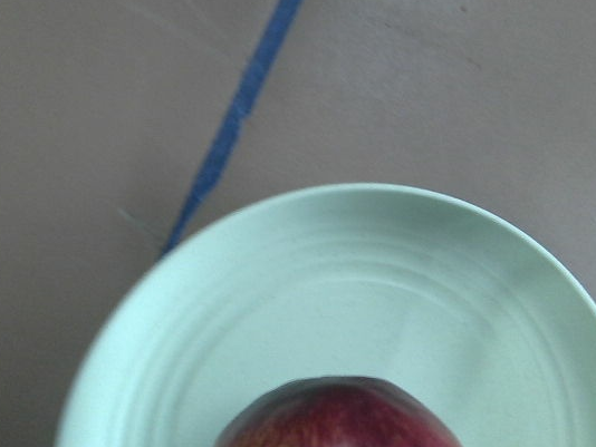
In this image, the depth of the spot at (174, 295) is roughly 20.4 cm.
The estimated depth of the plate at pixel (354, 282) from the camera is 22.5 cm.
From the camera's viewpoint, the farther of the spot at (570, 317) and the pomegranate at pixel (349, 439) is the spot at (570, 317).
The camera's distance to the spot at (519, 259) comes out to 21.6 cm.
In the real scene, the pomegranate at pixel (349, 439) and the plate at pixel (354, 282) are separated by 9.1 cm, point to point.
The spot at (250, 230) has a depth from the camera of 20.4 cm.
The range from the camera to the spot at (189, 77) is 23.2 cm.
